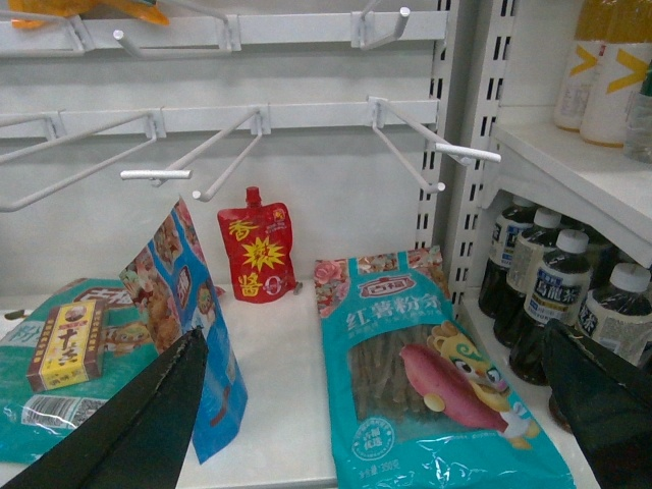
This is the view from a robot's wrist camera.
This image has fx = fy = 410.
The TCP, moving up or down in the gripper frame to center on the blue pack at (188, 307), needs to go 16 cm down.
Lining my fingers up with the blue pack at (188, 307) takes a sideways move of 14 cm to the left.
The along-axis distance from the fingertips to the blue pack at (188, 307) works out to 21 cm.
